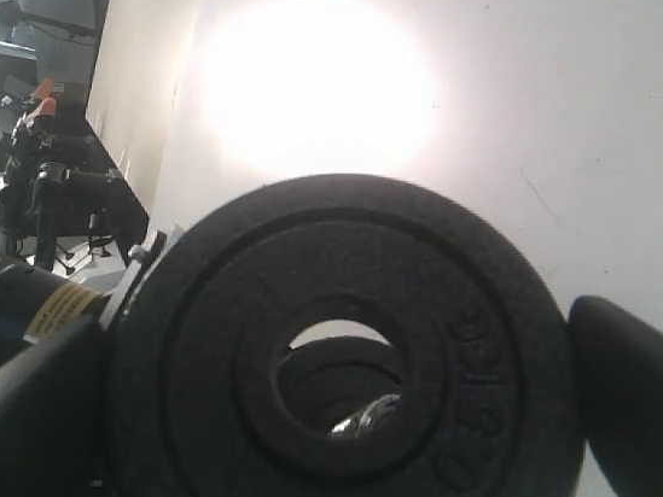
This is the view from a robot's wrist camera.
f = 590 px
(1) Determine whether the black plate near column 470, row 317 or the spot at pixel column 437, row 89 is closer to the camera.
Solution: The black plate near column 470, row 317
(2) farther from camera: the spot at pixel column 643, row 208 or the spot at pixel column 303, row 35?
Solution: The spot at pixel column 303, row 35
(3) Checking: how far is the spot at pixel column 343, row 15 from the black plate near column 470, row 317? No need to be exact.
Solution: 0.51 m
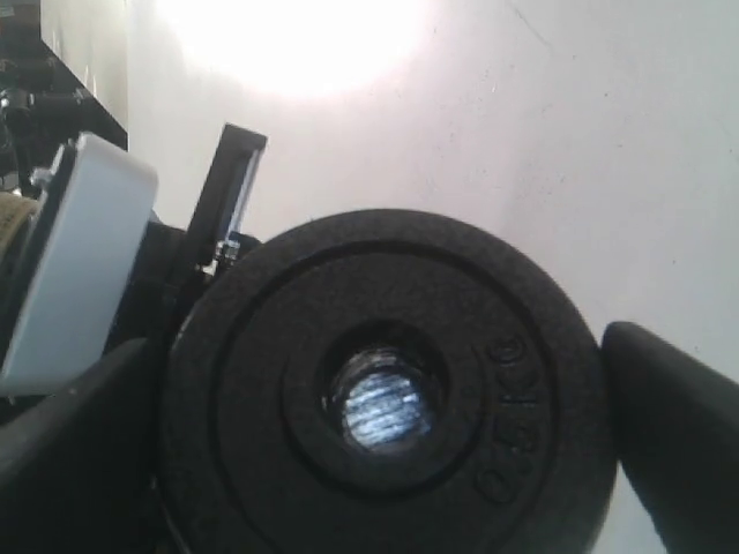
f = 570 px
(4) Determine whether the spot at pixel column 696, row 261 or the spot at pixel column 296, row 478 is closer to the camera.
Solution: The spot at pixel column 296, row 478
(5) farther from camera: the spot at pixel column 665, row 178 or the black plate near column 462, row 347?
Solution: The spot at pixel column 665, row 178
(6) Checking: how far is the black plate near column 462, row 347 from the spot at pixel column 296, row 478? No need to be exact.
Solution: 0.03 m
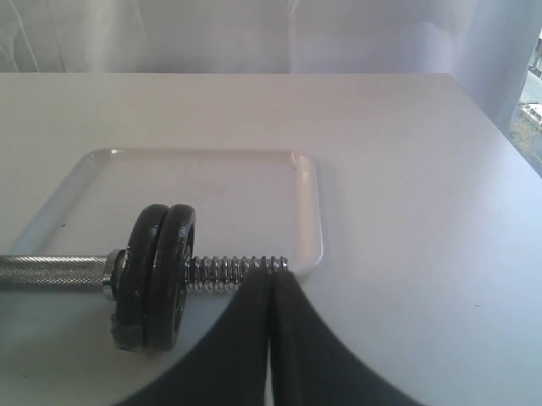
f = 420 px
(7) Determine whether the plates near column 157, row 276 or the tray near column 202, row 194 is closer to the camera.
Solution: The plates
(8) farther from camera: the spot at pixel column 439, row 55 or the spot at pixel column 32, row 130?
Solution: The spot at pixel column 439, row 55
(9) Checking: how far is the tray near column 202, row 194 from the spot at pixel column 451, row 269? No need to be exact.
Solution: 0.21 m
